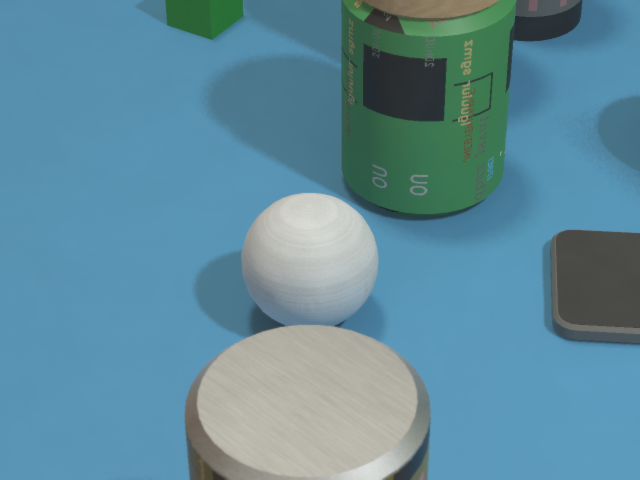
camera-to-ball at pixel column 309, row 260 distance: 63 cm
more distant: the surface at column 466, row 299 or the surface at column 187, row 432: the surface at column 466, row 299
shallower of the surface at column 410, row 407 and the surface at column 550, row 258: the surface at column 410, row 407
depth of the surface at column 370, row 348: 49 cm
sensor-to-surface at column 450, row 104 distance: 69 cm
